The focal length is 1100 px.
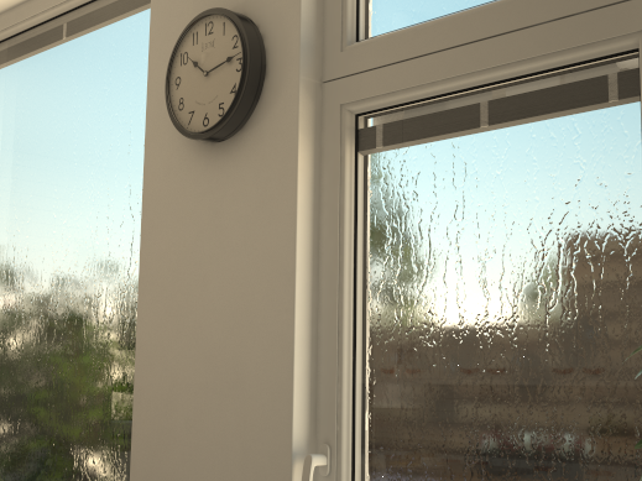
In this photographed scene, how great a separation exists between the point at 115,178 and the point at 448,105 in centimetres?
147

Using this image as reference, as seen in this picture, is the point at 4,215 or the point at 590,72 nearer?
the point at 590,72

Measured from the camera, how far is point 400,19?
9.00 ft

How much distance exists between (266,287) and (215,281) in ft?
0.68

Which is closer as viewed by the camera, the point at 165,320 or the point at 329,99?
the point at 329,99

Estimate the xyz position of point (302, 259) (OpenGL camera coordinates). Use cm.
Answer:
(-5, -5, -276)

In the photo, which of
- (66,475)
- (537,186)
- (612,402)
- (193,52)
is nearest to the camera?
(612,402)

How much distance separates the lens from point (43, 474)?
379 cm

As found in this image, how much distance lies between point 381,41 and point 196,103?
573mm

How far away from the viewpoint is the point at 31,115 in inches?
163

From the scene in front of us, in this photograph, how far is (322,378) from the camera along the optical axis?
275cm

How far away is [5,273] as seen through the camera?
414cm

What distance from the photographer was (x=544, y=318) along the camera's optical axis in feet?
7.71

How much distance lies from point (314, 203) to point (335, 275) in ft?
0.65

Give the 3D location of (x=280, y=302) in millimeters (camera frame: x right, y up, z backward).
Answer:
(-104, -155, -2769)

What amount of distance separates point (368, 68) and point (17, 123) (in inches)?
76.8

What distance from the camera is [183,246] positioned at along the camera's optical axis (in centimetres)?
308

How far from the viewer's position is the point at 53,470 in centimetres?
375

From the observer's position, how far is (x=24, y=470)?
3886 millimetres

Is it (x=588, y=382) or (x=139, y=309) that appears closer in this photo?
(x=588, y=382)

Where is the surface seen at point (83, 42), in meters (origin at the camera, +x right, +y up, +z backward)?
(-0.86, 0.72, -3.93)

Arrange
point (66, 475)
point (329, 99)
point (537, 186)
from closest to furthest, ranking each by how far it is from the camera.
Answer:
point (537, 186)
point (329, 99)
point (66, 475)

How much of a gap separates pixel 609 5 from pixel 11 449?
270cm
